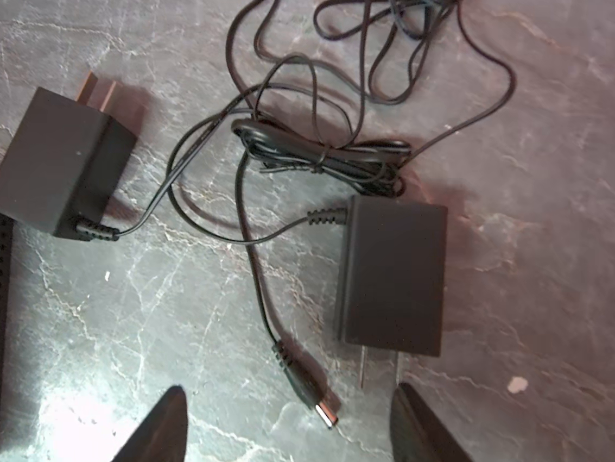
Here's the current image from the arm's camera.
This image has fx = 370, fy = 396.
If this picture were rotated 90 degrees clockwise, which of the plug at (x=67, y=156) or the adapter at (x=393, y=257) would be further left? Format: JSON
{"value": "the adapter"}
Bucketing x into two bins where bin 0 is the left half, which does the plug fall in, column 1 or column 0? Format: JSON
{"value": "column 0"}
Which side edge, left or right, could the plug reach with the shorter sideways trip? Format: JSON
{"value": "left"}
